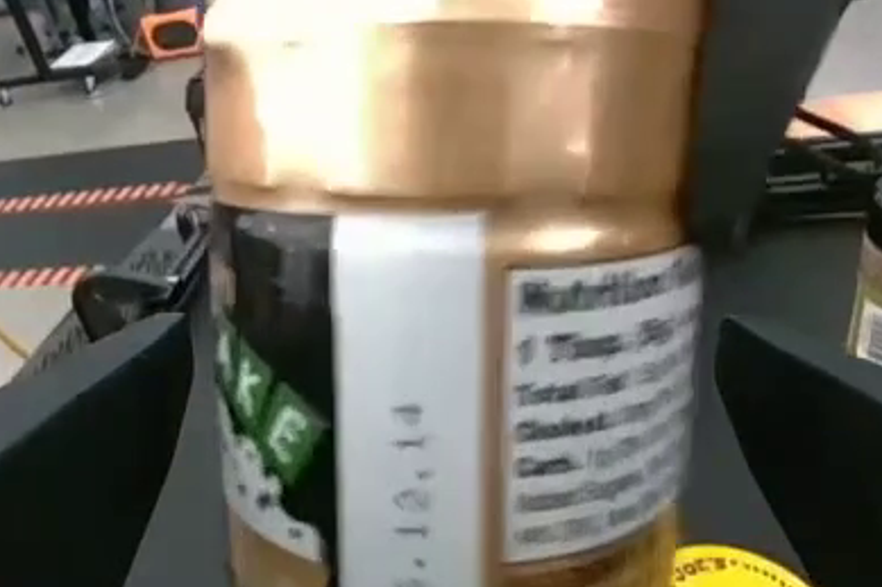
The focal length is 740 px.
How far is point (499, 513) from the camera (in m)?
0.072
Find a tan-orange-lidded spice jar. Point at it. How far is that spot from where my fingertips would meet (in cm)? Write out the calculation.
Where the fingertips would meet: at (459, 358), depth ≈ 11.0 cm
Tan-orange-lidded spice jar: at (454, 257), depth ≈ 6.7 cm
Forward = object depth - fingertip depth = 6.7 - 11.0 = -4.3 cm
Right of the fingertips ≈ -0.4 cm
Down from the fingertips ≈ -1.7 cm
Straight-line distance = sqrt(forward^2 + right^2 + down^2) = sqrt((-4.3)^2 + (-0.4)^2 + (-1.7)^2) = 4.6 cm
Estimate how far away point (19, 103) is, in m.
4.056
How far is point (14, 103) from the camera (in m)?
4.075
